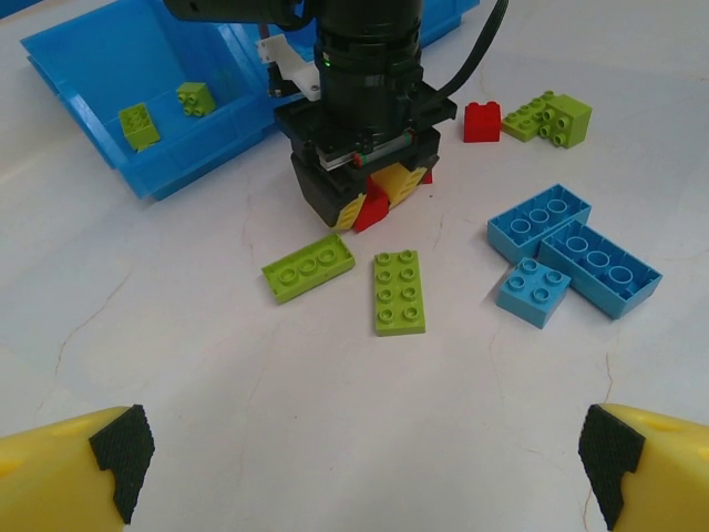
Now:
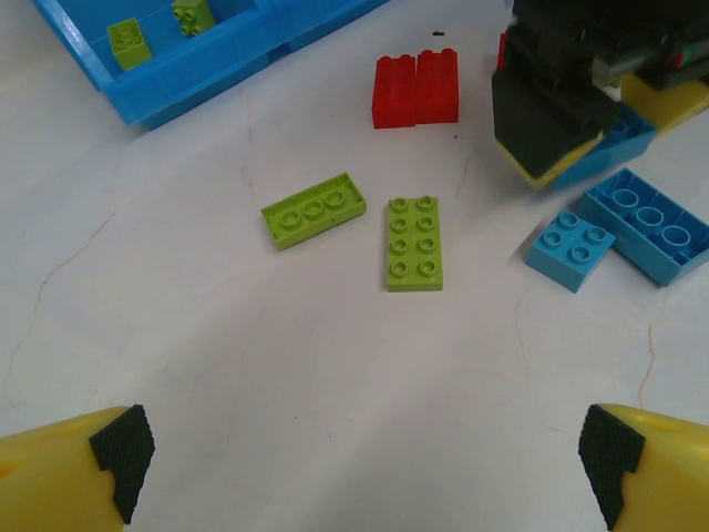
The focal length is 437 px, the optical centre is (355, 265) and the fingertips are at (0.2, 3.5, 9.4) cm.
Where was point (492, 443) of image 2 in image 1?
[476, 467]
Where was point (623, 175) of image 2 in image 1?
[573, 225]
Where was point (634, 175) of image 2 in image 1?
[582, 225]
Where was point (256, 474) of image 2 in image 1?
[266, 507]
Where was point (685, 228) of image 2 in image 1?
[628, 268]
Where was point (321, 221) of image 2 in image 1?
[316, 276]
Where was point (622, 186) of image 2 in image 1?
[573, 234]
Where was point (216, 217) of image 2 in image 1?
[221, 277]
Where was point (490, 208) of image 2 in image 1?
[463, 259]
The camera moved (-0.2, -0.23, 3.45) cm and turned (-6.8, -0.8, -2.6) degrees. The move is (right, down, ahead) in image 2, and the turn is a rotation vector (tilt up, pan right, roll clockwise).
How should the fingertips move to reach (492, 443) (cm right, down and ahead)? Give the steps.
Same point in image 1: (476, 467)
Lens distortion: small
Corrected for the turn = (476, 467) rotated by (6.8, 0.8, 2.6) degrees = (469, 413)
Disparity in y = 413 - 443 = -30 px
Pixels from centre = 413 - 265 = 148 px
Depth = (focal length · move down - pixels from centre · move ahead) / disparity = (437 · (-0.23) - 148 · 3.45) / (-30) = (-100.51 - 510.6) / (-30) = -611.11 / (-30) = 20.4 cm
Right of the camera = (x - centre x) · depth / focal length = (492 - 355) · 20.4 / 437 = 6.4 cm
Down from the camera = (y - centre y) · depth / focal length = (443 - 265) · 20.4 / 437 = 8.3 cm
Offset = (right, down, depth) - fingertips = (6.4, 8.3, 20.4) - (0.2, 3.5, 9.4) = (6.2, 4.8, 11.0) cm
If I closed now, would that point be between the fingertips? no
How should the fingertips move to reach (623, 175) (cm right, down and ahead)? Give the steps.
Same point in image 1: (573, 225)
Lens distortion: small
Corrected for the turn = (573, 225) rotated by (6.8, 0.8, 2.6) degrees = (587, 182)
Disparity in x = 587 - 623 = -36 px
Pixels from centre = 587 - 355 = 232 px
Depth = (focal length · move right - pixels from centre · move ahead) / disparity = (437 · (-0.2) - 232 · 3.45) / (-36) = (-87.4 - 800.4) / (-36) = -887.8 / (-36) = 24.7 cm
Right of the camera ≈ 15.4 cm
Down from the camera ≈ -5.1 cm
Offset = (right, down, depth) - fingertips = (15.4, -5.1, 24.7) - (0.2, 3.5, 9.4) = (15.2, -8.6, 15.3) cm
If I closed now, would that point be between the fingertips? no
